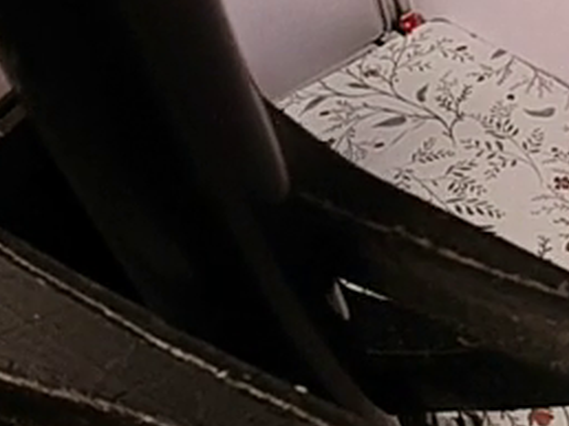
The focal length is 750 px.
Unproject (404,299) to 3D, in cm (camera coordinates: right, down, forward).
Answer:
(1.2, 0.9, 7.7)

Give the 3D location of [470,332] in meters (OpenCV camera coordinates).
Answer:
(0.019, 0.012, 0.074)

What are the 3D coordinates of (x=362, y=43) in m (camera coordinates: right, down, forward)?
(0.089, -0.197, 0.856)

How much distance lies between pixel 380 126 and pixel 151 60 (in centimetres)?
62.6

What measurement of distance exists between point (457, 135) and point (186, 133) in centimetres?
58.9

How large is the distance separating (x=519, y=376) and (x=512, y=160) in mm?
526

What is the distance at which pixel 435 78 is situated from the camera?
695mm

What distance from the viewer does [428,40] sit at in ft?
2.45

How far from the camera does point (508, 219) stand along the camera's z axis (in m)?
0.54

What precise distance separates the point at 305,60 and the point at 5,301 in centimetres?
78.2

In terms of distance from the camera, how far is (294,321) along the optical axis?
0.07 m

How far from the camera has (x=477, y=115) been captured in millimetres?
636

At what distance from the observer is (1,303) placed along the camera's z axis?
78mm

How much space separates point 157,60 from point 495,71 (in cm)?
66.0

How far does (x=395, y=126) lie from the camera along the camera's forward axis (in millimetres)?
661

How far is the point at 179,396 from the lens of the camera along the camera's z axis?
0.221 feet

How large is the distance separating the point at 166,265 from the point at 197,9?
0.02 m

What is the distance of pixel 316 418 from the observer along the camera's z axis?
64 mm
